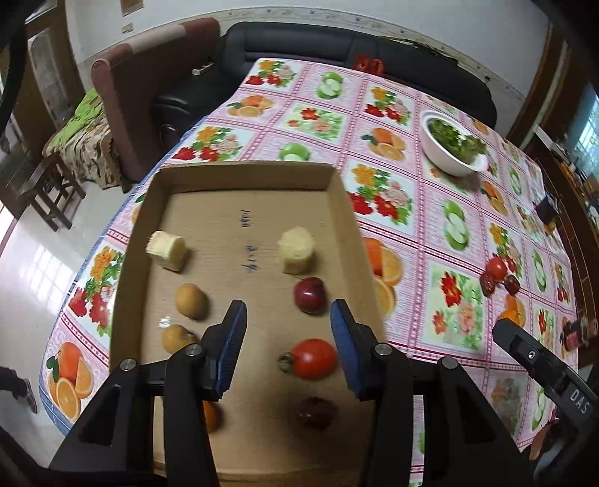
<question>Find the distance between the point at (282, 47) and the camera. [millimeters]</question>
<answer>1008mm.</answer>
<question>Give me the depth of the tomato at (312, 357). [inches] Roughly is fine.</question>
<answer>6in.</answer>
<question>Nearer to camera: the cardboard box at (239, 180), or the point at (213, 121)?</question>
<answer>The cardboard box at (239, 180).</answer>
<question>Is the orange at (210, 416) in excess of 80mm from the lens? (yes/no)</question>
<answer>Yes.</answer>
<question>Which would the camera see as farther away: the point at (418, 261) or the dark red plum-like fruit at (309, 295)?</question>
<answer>The point at (418, 261).</answer>
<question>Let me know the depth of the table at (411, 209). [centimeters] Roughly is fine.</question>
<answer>27cm.</answer>
